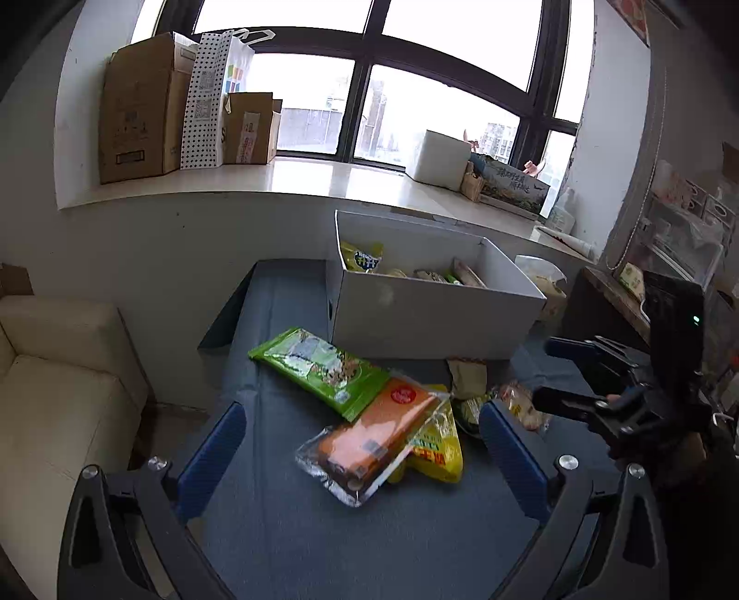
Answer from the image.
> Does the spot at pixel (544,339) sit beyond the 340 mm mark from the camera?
Yes
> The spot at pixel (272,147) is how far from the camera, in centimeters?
69.2 cm from the camera.
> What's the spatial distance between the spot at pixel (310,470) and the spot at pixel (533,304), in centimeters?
About 33.9 cm, straight-line.
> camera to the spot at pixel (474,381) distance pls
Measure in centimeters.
33.3 cm or so.
